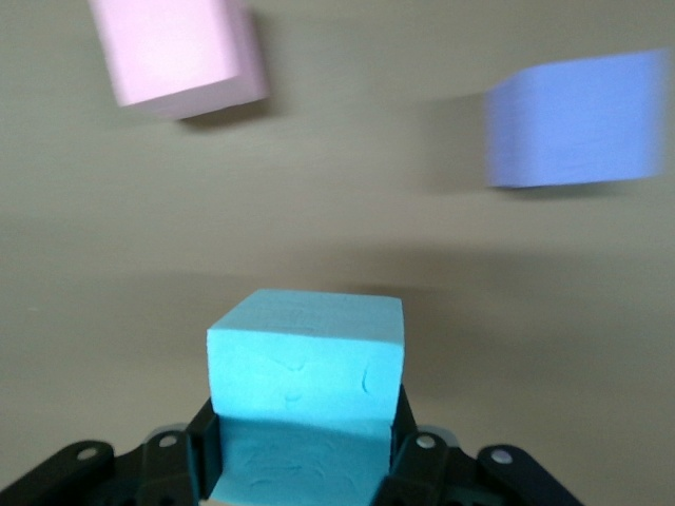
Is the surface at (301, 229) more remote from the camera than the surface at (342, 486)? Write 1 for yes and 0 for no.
1
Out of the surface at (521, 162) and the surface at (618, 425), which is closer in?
surface at (521, 162)
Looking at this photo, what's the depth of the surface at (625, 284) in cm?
27.5
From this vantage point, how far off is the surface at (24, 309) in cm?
31.3
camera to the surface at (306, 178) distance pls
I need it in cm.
28.0
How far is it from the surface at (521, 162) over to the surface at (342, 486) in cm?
17.4
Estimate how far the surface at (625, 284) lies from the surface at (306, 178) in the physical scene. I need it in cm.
22.9
